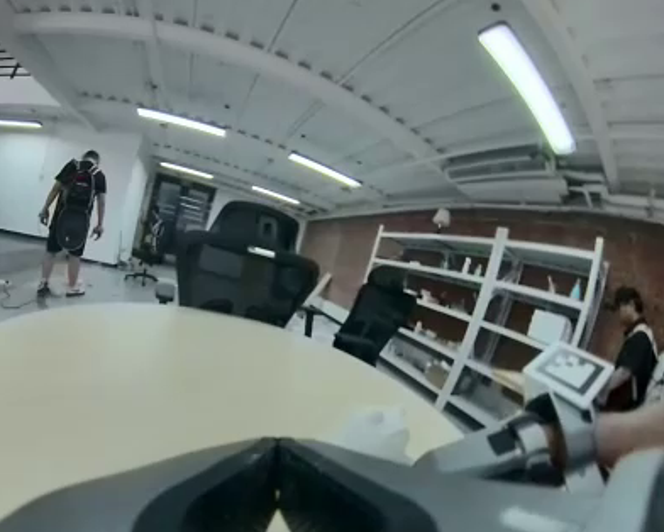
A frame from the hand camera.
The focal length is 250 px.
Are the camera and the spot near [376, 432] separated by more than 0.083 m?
yes

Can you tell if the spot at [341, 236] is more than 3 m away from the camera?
yes

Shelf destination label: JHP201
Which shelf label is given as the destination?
The destination shelf label is JHP201.

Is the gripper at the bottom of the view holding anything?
No, the gripper doesn't appear to be holding anything.

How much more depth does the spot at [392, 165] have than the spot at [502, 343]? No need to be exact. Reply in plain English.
Roughly 1.1 m.

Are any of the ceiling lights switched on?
Yes, they're on.

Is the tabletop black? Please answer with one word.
No

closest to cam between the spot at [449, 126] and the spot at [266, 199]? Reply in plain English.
Closer: the spot at [449, 126]

